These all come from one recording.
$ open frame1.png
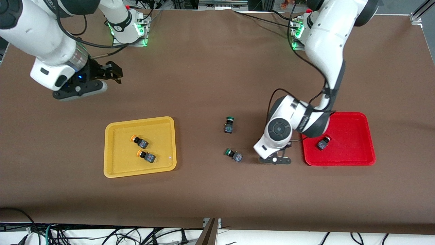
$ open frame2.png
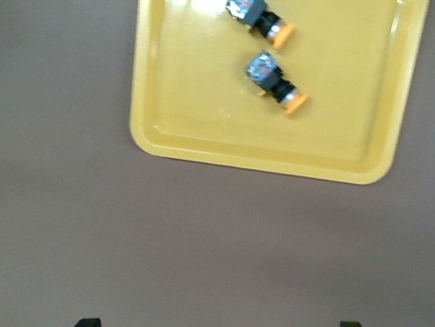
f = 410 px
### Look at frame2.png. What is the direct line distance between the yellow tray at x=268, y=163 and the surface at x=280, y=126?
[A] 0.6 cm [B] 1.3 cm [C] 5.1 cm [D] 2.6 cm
[C]

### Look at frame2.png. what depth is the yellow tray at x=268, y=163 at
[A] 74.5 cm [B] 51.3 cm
[B]

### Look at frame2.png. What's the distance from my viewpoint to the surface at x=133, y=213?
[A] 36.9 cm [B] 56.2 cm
[B]

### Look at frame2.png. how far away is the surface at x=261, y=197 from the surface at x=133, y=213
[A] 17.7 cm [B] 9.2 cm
[A]

